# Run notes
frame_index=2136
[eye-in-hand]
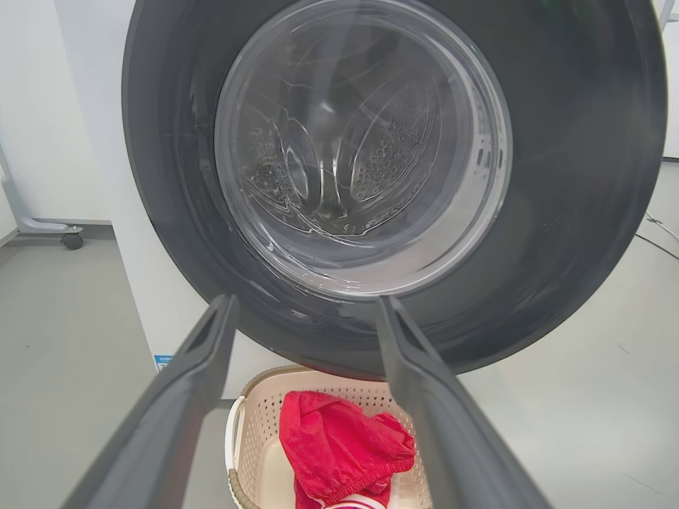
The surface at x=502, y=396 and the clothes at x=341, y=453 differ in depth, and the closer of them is the clothes at x=341, y=453.
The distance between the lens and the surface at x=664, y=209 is 186.2 centimeters.
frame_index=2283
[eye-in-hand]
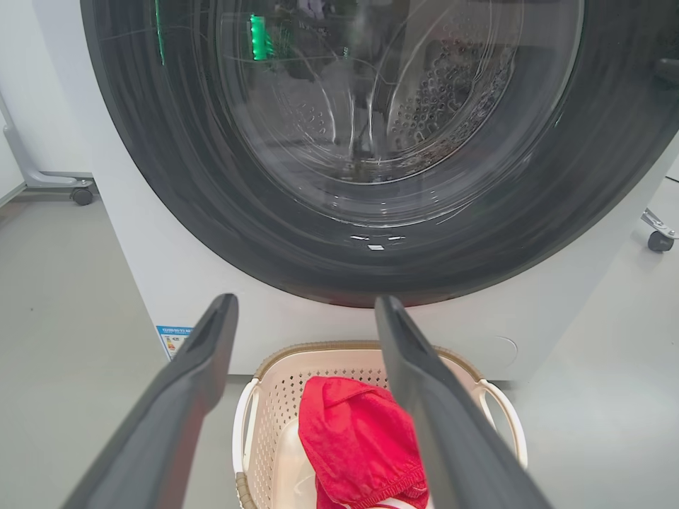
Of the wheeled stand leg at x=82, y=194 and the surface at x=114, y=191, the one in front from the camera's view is the surface at x=114, y=191.
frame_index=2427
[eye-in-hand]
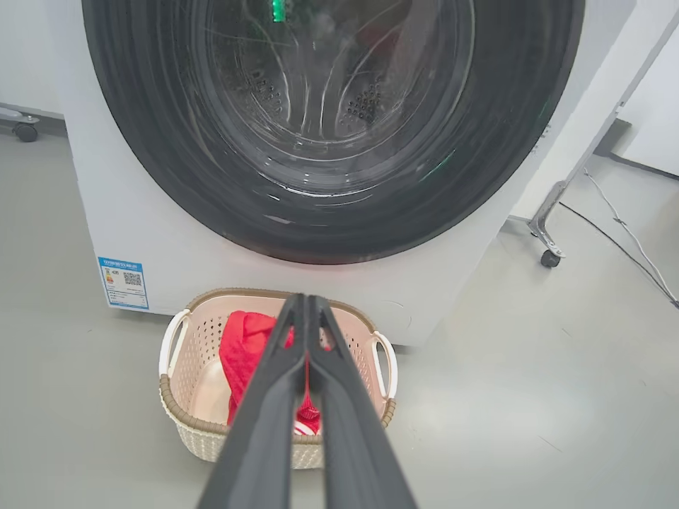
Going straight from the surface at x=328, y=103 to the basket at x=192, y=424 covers 39.9 centimeters.
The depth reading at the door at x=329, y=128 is 45.6 centimeters.
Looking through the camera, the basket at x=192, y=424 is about 32.7 centimeters away.
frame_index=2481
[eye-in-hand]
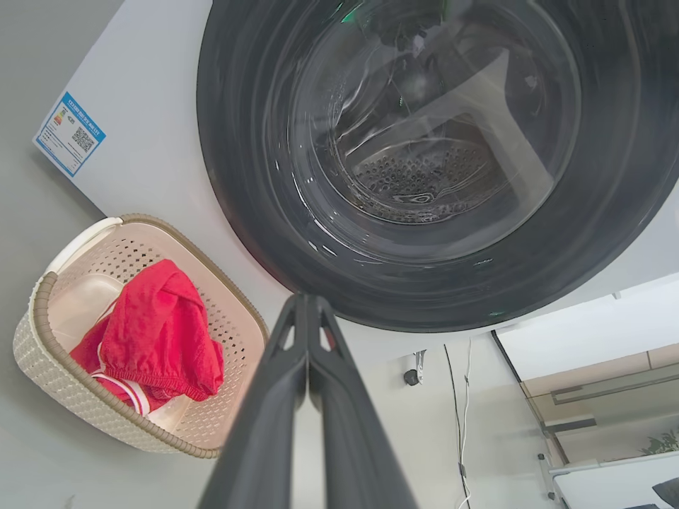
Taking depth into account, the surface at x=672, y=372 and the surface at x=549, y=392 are 96.8 centimeters apart.
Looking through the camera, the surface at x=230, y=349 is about 51.6 centimeters away.
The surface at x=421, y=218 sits 46.1 centimeters from the camera.
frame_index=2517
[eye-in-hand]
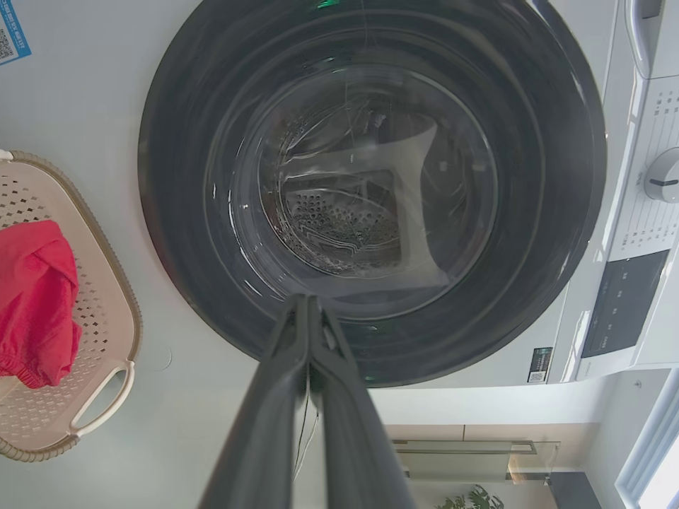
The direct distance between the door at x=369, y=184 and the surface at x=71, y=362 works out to 41.7 centimeters.
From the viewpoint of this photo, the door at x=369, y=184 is 42.8 centimeters away.
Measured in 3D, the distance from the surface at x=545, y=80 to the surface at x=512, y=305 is 22.6 centimeters.
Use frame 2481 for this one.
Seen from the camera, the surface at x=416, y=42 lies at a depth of 36.8 centimeters.
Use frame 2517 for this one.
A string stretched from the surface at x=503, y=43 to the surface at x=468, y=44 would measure 2.9 centimeters.
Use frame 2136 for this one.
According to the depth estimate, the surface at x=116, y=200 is 41.6 centimeters from the camera.
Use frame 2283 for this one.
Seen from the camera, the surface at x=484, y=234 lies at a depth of 36.3 centimeters.
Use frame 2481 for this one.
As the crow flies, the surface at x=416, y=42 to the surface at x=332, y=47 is 8.7 centimeters.
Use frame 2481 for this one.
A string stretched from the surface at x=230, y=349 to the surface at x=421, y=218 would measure 34.1 centimeters.
